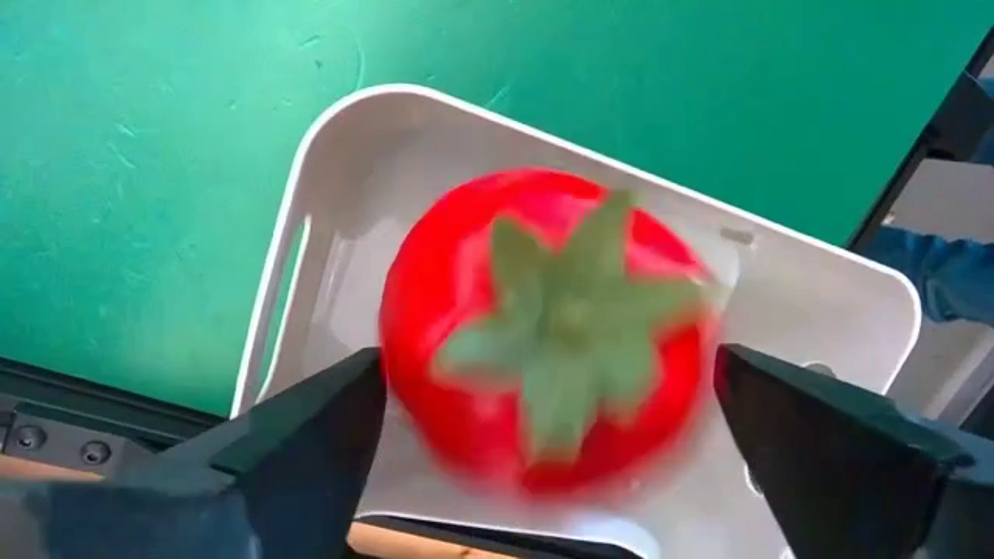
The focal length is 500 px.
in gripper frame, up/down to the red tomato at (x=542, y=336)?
up 0.009 metres
